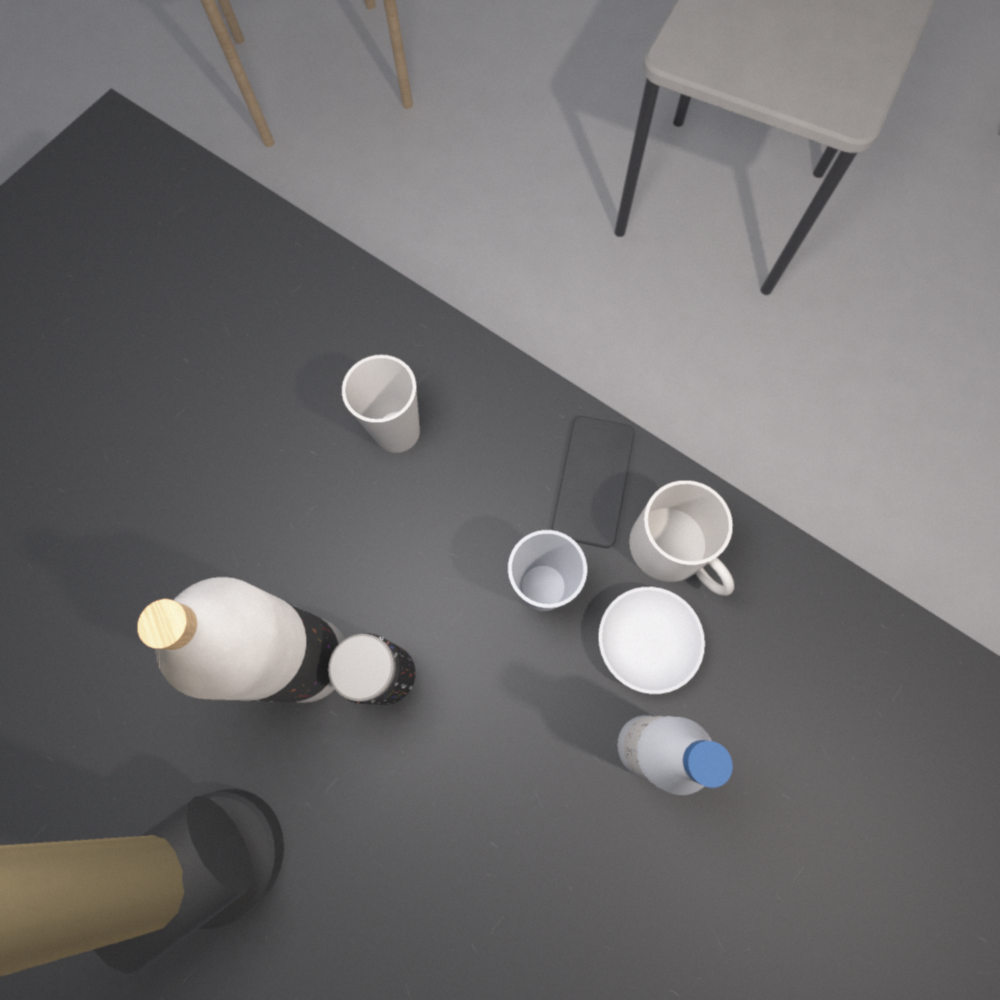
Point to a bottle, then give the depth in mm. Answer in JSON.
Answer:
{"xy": [240, 644], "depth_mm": 470}

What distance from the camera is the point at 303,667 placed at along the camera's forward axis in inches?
22.62

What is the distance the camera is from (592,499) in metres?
0.756

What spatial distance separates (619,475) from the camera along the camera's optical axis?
764 millimetres

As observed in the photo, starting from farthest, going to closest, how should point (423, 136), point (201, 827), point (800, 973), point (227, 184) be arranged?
point (423, 136) > point (227, 184) > point (800, 973) > point (201, 827)

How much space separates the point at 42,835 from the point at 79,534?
309 millimetres

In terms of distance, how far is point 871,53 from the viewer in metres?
1.234

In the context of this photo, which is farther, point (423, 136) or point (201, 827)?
point (423, 136)

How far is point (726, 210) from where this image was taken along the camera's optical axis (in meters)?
1.690

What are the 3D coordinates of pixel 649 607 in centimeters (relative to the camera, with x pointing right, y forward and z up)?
(15.9, 71.9, -11.4)

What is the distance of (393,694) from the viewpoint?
62.8 centimetres

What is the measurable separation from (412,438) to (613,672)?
1.096 ft

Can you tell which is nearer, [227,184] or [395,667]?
[395,667]

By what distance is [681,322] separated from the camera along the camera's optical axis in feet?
5.244

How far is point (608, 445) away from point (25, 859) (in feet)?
2.019

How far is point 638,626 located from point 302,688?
0.344 m

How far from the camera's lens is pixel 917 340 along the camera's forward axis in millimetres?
1572

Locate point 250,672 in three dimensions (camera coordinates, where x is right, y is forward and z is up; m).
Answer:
(-0.178, 0.483, -0.123)
